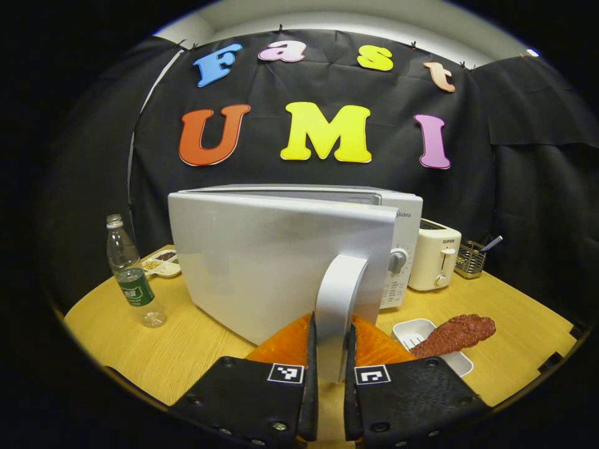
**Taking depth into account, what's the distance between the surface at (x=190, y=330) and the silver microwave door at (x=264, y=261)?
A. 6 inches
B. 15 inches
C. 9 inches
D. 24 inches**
C.

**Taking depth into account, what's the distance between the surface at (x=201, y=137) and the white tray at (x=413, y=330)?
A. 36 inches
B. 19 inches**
A.

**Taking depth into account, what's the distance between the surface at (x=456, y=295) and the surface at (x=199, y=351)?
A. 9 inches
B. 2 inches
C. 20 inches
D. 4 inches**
C.

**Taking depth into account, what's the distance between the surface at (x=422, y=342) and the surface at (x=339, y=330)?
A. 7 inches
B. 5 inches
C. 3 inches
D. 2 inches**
A.

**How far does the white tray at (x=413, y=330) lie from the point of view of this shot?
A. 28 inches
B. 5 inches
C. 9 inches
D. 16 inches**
C.

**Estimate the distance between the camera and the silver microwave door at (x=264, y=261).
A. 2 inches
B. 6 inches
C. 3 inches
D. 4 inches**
B.

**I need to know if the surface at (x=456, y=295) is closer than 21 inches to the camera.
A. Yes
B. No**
A.

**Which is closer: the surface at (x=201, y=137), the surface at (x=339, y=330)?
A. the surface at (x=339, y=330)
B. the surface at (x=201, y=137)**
A.

